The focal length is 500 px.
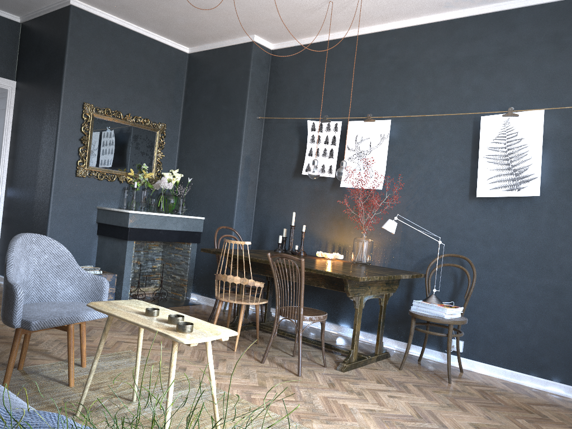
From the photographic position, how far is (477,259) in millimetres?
4064

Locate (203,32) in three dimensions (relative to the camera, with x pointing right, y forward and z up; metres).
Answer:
(-0.91, 5.46, 2.09)

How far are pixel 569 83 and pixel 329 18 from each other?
7.15ft

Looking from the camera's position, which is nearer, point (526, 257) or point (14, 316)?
point (14, 316)

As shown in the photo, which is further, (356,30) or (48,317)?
(356,30)

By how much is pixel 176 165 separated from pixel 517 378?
14.2 feet

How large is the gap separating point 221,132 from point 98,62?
4.79 ft

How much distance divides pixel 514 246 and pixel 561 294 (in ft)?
1.57

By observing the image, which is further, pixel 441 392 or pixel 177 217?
pixel 177 217

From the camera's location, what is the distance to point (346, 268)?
12.6ft

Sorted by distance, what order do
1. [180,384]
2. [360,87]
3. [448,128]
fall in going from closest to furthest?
1. [180,384]
2. [448,128]
3. [360,87]

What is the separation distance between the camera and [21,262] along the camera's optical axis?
2832 mm

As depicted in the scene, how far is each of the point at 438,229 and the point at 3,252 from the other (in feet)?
15.3

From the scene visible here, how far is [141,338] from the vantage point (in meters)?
2.55

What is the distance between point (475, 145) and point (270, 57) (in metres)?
2.62

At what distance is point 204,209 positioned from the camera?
574cm

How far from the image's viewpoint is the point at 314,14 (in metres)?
4.67

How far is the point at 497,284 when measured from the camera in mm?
3949

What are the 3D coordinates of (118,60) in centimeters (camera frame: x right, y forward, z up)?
(-182, 537, 176)

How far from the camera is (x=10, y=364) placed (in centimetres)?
261

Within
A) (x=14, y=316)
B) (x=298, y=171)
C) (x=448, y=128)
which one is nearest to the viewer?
(x=14, y=316)

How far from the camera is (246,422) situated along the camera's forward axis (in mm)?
2531

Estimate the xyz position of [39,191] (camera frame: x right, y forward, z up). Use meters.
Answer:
(-2.53, 5.10, 0.32)
